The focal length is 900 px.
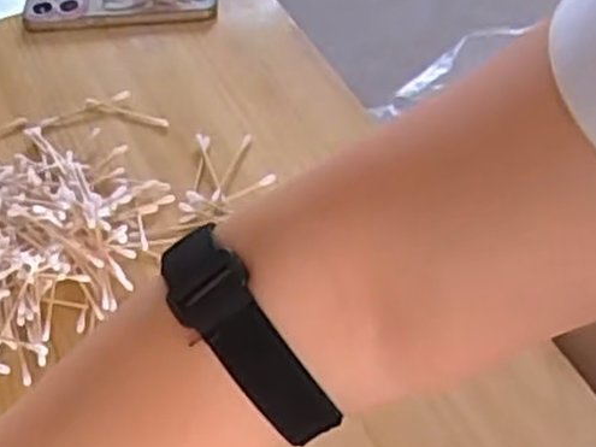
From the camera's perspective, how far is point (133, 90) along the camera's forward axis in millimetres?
688

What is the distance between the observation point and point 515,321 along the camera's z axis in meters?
0.285

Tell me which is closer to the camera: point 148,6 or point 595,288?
point 595,288

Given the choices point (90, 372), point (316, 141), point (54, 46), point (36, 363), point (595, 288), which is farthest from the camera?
point (54, 46)

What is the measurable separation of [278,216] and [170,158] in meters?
0.363

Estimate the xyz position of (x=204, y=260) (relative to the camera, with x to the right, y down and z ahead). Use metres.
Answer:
(-0.031, 0.012, 0.299)

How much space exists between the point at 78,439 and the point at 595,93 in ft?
0.630

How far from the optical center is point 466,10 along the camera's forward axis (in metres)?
1.508

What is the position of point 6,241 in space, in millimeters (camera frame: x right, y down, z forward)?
(-181, 11, 549)

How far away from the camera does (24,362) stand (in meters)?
0.524

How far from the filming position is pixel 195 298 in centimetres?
29.1

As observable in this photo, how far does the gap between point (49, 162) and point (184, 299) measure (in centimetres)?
37.0

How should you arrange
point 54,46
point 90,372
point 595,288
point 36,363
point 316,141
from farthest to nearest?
point 54,46
point 316,141
point 36,363
point 90,372
point 595,288

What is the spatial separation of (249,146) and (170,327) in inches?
14.30

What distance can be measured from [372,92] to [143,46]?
0.766 metres

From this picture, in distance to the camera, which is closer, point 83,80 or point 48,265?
point 48,265

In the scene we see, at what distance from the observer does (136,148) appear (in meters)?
0.644

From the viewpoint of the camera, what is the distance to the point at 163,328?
29.3 centimetres

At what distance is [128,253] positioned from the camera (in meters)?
0.561

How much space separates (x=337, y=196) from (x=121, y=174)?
1.187 feet

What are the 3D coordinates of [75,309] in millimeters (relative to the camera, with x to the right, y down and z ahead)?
(-140, 53, 555)

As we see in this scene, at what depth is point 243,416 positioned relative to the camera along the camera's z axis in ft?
0.974

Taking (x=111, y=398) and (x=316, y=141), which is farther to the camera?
(x=316, y=141)
